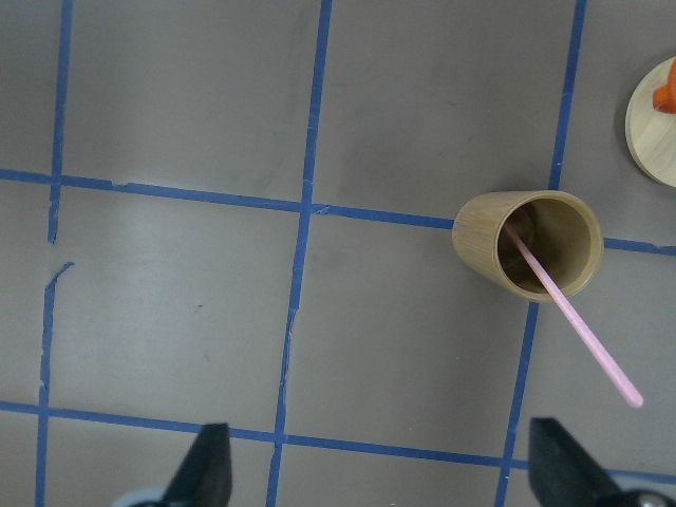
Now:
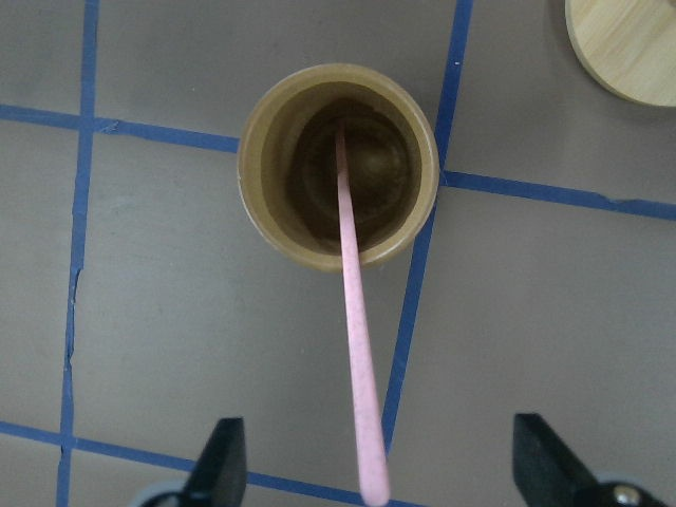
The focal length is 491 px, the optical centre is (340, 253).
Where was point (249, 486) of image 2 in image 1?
[417, 460]
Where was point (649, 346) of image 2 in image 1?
out of view
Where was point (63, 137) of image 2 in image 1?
[288, 217]
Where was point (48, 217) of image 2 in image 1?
[274, 273]
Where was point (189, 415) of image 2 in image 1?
[374, 411]
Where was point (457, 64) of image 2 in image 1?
[559, 165]
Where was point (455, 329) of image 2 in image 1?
[561, 336]
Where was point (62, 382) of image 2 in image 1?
[278, 394]
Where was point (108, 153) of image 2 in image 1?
[321, 228]
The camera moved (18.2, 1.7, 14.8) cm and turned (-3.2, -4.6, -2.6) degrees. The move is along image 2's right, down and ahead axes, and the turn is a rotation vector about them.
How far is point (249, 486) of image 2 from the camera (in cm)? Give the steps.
Same point in image 1: (417, 460)
Lens distortion: small
With the camera's turn undone = (417, 460) rotated by (3.2, 4.6, 2.6) degrees = (447, 435)
Disparity in x = 447 - 249 = 198 px
Pixels from centre = 447 - 340 = 107 px
Depth = (focal length · move right - pixels from centre · move ahead) / disparity = (491 · 18.2 - 107 · 14.8) / 198 = (8936.2 - 1583.6) / 198 = 7352.6 / 198 = 37.1 cm
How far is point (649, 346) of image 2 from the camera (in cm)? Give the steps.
Same point in image 1: out of view, so can't triangulate
Estimated depth ≈ 32.6 cm
